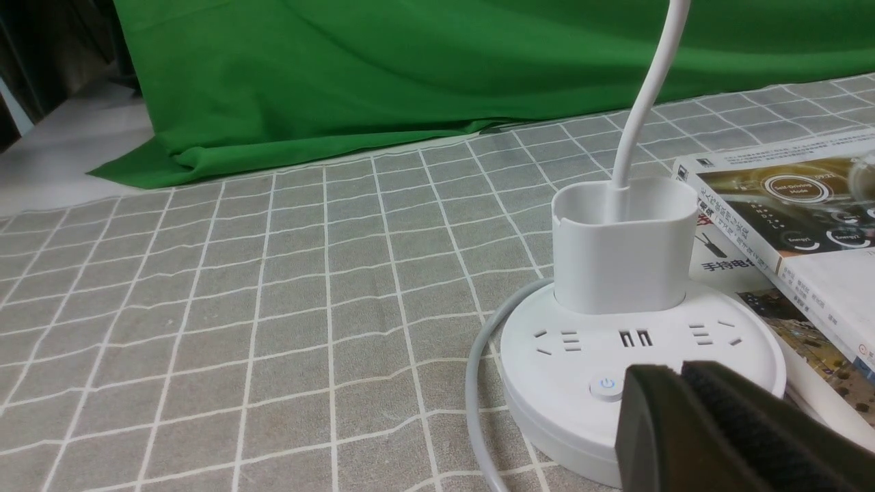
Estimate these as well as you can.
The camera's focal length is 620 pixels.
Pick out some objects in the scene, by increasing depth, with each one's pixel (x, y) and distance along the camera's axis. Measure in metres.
white round power strip: [564, 370], 0.294 m
white plastic holder: [640, 262], 0.306 m
green cloth: [229, 87], 0.610 m

